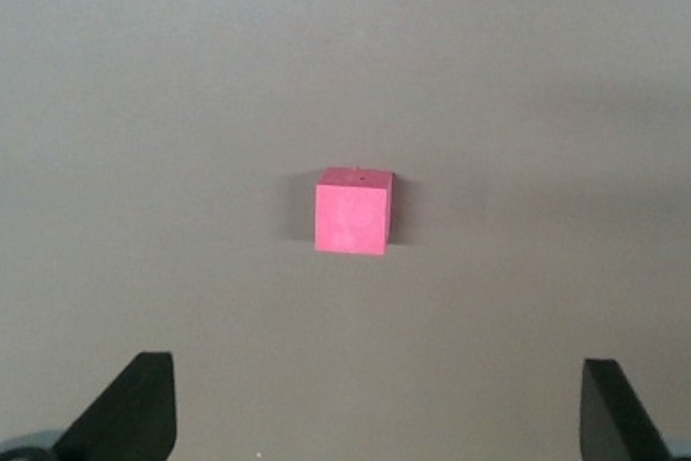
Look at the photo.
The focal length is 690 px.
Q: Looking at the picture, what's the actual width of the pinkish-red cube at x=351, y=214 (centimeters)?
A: ~6.2 cm.
